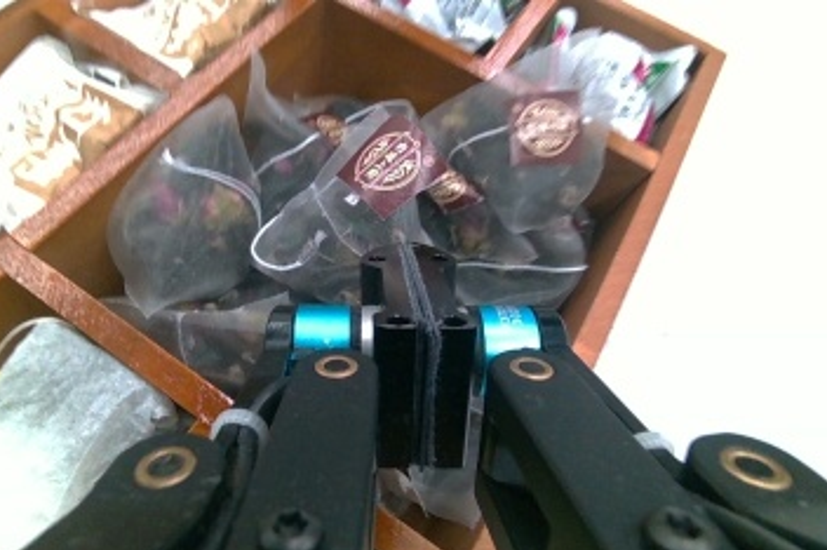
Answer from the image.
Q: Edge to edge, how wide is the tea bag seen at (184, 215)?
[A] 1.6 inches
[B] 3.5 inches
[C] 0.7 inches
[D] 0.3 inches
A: A
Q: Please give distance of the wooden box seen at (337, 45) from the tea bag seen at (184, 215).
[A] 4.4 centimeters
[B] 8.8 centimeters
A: B
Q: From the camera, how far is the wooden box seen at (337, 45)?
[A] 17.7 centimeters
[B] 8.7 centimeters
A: A
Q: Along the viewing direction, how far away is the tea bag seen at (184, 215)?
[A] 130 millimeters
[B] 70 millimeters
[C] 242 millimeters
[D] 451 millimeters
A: A
